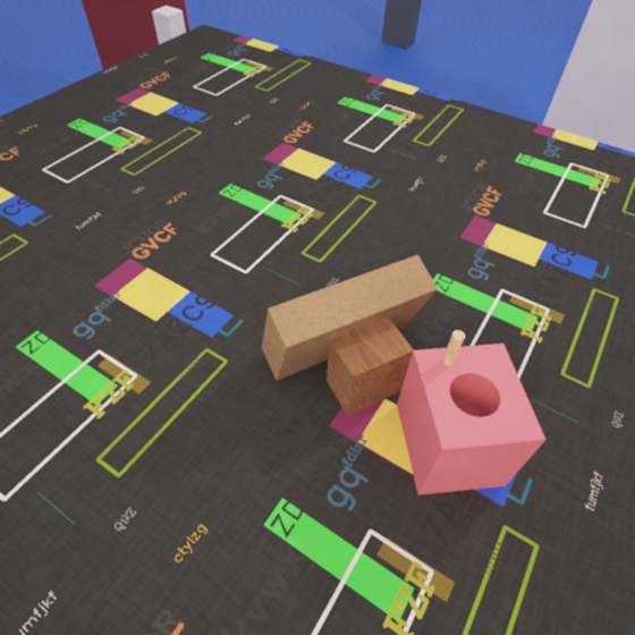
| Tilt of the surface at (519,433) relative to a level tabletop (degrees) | 0 |
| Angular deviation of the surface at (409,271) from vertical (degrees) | 72 |
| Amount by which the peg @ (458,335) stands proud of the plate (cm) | 2.9 |
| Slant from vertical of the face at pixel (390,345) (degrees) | 90 |
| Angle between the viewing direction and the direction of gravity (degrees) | 40 |
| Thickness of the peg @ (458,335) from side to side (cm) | 0.8 |
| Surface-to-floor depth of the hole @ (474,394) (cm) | 3.5 |
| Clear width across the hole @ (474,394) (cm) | 3.3 |
